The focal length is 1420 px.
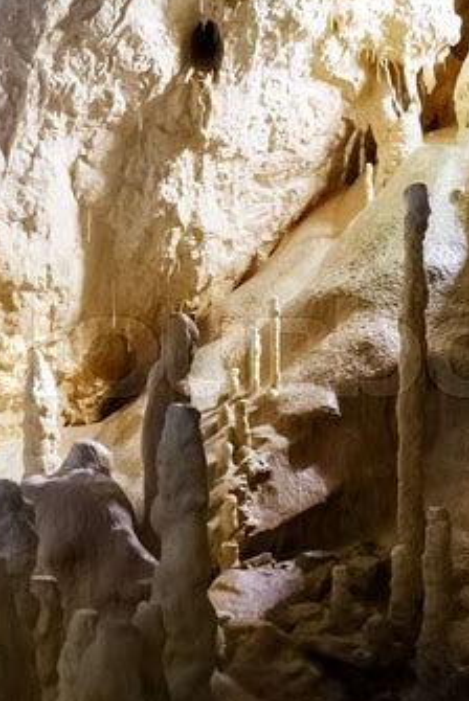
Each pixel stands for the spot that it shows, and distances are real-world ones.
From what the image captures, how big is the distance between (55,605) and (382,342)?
731 cm

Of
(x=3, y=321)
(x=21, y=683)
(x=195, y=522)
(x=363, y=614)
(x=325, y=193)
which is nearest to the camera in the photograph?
(x=21, y=683)

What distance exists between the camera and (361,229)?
12.6m

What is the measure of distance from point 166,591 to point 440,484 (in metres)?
6.41

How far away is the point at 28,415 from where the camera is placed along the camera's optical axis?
10753 mm

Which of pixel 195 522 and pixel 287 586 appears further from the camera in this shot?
pixel 287 586

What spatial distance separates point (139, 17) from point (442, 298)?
3.35 metres

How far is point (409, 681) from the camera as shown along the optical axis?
895cm

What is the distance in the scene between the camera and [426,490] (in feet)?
35.1

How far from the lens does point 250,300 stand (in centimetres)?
1277

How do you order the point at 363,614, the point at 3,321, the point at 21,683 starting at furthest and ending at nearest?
1. the point at 3,321
2. the point at 363,614
3. the point at 21,683

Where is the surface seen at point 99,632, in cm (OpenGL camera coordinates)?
(-34, -70, -353)

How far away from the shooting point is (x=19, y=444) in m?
11.9

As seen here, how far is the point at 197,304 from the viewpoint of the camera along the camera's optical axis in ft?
42.5

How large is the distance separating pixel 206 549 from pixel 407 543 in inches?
188

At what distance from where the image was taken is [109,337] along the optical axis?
12.4 metres

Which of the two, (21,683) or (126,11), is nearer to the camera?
(21,683)

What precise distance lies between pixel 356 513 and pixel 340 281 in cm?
218

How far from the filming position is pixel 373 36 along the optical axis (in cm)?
1280

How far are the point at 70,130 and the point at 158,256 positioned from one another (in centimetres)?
156

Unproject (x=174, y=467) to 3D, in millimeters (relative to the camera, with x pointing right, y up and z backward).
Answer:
(-210, -413, -4993)

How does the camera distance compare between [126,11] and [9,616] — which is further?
[126,11]

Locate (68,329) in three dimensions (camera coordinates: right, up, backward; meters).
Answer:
(-1.41, 0.18, -12.02)
